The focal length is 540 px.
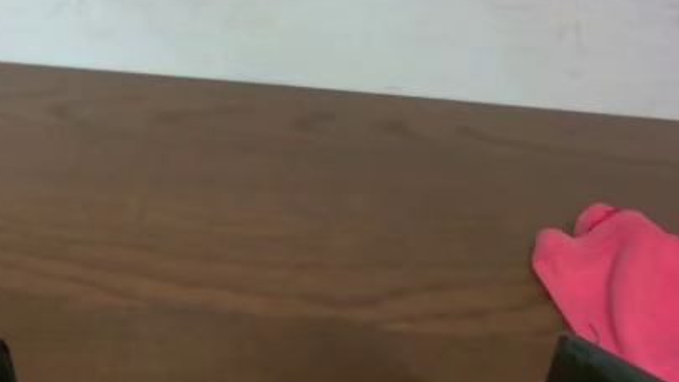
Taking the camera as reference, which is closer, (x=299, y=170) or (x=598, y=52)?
(x=299, y=170)

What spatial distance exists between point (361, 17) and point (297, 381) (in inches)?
15.41

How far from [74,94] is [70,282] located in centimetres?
27.6

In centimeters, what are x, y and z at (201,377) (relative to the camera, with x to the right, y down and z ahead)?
(-7.3, 9.8, 27.8)

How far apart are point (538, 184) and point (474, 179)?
0.056 meters

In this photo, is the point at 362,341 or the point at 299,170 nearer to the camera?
the point at 362,341

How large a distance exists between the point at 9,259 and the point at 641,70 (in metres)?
0.619

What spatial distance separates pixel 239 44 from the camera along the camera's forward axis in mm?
568

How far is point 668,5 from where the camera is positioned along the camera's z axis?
56.7cm

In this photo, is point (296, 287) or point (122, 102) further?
point (122, 102)

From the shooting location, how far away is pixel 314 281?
0.350 m

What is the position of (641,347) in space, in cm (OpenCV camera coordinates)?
(17.1, 9.0, 33.1)

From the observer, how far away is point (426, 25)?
1.855ft

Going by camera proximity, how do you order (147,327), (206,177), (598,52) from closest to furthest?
1. (147,327)
2. (206,177)
3. (598,52)

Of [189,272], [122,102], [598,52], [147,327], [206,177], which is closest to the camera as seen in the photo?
[147,327]

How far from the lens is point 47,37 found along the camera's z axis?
0.558 m

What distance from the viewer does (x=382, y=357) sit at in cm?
30.8

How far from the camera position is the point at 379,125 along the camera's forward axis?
0.546m

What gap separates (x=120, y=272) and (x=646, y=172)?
473 millimetres

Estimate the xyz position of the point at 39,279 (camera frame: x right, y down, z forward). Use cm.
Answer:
(-18.4, 5.4, 31.3)

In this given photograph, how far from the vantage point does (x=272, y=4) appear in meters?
0.547

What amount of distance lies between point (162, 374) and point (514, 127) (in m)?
0.440

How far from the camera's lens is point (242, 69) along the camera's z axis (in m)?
0.583
